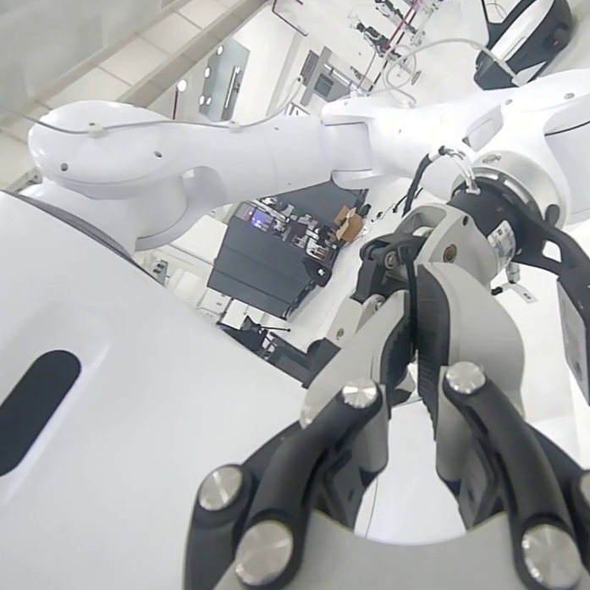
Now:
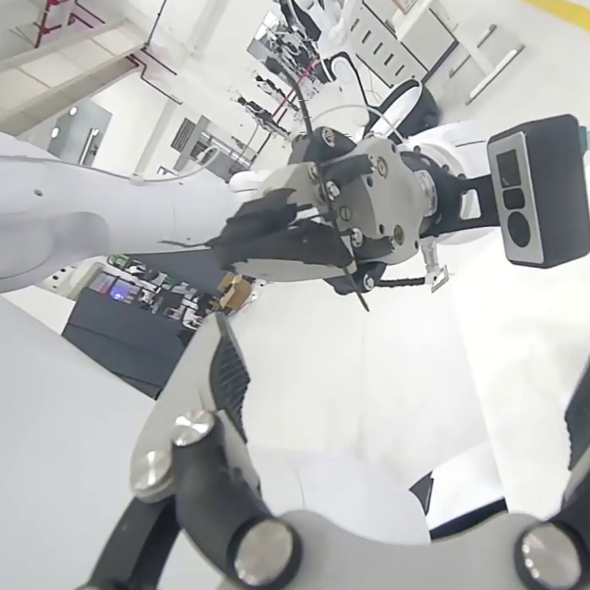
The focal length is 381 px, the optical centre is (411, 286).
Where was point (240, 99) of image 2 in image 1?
[359, 25]
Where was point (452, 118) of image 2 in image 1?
[588, 32]
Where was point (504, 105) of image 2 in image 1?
out of view
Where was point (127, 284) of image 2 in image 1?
[263, 214]
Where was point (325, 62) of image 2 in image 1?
out of view
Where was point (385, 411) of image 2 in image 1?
hidden
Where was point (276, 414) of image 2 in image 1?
hidden
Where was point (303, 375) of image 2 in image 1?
hidden
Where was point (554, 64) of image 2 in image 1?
out of view
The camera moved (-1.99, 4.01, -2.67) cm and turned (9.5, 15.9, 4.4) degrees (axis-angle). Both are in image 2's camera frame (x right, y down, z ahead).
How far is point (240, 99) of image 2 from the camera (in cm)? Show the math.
In image 1: (359, 25)
Lens distortion: small
With the camera's turn undone = (359, 25) rotated by (-9.5, -15.9, -4.4) degrees = (237, 101)
Parallax in x = 237 - 240 = -3 px, too small to triangulate
Estimated depth ≈ 582.5 cm
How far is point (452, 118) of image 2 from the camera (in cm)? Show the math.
In image 1: (588, 32)
Lens distortion: small
With the camera's turn undone = (588, 32) rotated by (-9.5, -15.9, -4.4) degrees = (448, 122)
Parallax in x = 448 - 452 = -4 px, too small to triangulate
Estimated depth ≈ 274.5 cm
